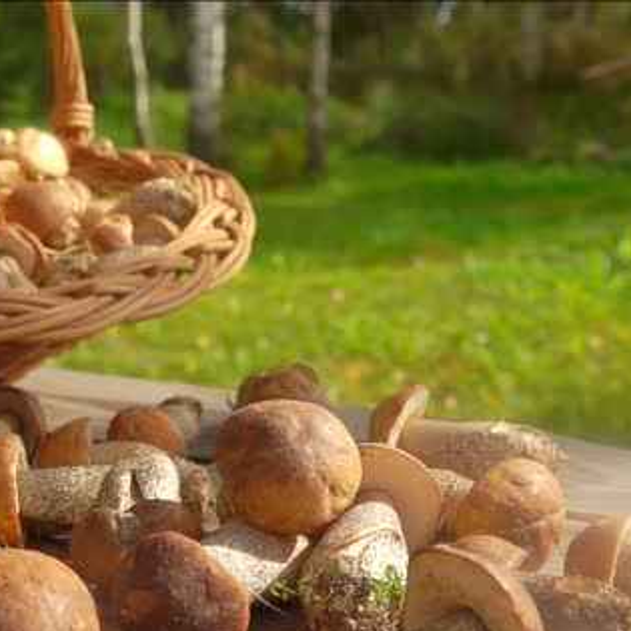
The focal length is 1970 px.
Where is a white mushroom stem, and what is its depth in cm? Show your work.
Pixel: (475, 445)
Opposite edges: (399, 441), (561, 451)
Size in the image = sqrt((561 - 399)**2 + (451 - 441)**2) = 162 px
Real size ~ 8.2 cm
Depth = focal length * real size / size in the image = 1970 * 8.2 / 162 = 99.7 cm
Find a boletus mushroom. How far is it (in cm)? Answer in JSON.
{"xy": [369, 553], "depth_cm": 84.0}
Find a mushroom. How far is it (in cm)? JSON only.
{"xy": [55, 487], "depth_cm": 94.6}
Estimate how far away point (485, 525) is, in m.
0.90
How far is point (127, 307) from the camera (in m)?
1.05
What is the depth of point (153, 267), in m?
1.08
